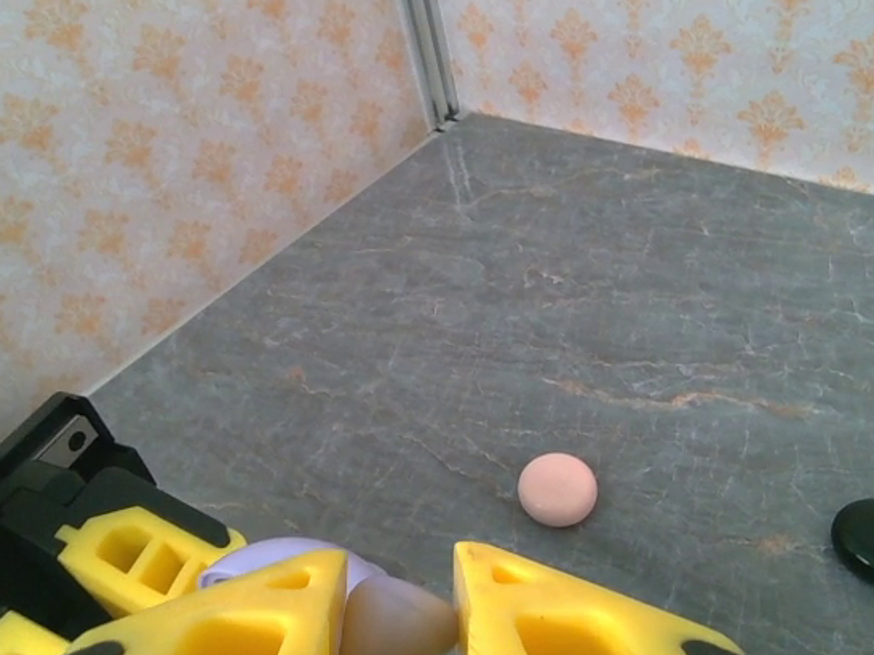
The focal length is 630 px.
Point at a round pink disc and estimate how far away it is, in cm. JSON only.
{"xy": [558, 488], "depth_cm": 39.4}
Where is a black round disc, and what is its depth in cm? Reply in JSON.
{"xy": [866, 531], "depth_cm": 32.9}
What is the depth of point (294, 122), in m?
0.753
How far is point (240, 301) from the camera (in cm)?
66.4
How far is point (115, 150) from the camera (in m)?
0.628
